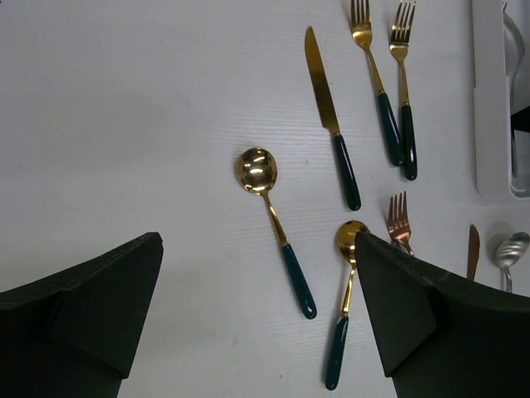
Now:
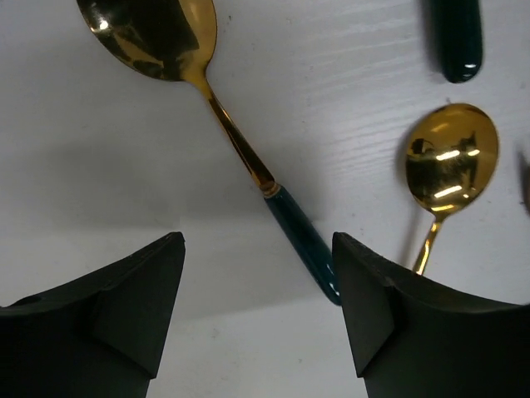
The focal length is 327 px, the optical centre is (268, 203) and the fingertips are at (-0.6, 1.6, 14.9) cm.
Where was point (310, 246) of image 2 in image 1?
[298, 277]
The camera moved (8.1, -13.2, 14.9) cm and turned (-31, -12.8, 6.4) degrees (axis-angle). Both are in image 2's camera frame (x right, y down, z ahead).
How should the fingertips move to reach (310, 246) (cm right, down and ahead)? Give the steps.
Same point in image 1: (298, 277)
Lens distortion: small
Without the rotation = (298, 277) rotated by (31, 12.8, -6.4) degrees = (377, 85)
Disparity in y = 85 - 246 = -161 px
Pixels from centre = 85 - 203 = -118 px
Depth = (focal length * move down - pixels from centre * move ahead) / disparity = (327 * (-13.2) - (-118) * 14.9) / (-161) = (-4316.4 - (-1758.2)) / (-161) = -2558.2 / (-161) = 15.9 cm
Right of the camera = (x - centre x) * depth / focal length = (310 - 268) * 15.9 / 327 = 2.0 cm
Down from the camera = (y - centre y) * depth / focal length = (246 - 203) * 15.9 / 327 = 2.1 cm
Offset = (right, down, depth) - fingertips = (2.0, 2.1, 15.9) - (-0.6, 1.6, 14.9) = (2.6, 0.5, 1.0) cm
Is that point where the fingertips would close? maybe
